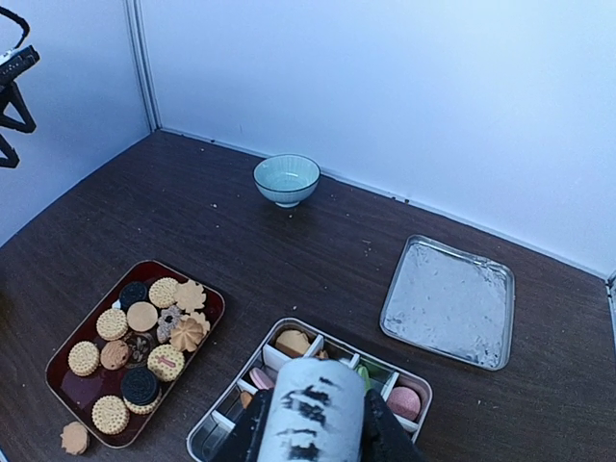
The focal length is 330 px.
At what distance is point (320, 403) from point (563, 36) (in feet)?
1.748

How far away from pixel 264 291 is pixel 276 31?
0.453 meters

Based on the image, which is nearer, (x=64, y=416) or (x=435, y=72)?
(x=64, y=416)

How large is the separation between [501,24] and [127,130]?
863 millimetres

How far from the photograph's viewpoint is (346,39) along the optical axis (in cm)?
47.9

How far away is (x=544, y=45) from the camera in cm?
33.6

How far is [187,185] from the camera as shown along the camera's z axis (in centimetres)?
60.4

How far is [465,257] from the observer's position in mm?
483

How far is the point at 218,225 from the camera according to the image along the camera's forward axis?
1.727ft

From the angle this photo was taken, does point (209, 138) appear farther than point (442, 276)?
Yes

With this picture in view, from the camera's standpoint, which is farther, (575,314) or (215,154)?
(215,154)

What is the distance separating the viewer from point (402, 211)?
0.568 m

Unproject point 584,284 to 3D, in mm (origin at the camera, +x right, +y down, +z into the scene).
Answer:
(496, 102, 447)

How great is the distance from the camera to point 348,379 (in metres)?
0.077

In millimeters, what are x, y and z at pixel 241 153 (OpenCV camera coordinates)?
(-157, -164, 691)

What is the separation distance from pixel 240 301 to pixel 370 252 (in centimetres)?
20.7

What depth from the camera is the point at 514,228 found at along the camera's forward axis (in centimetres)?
53.5
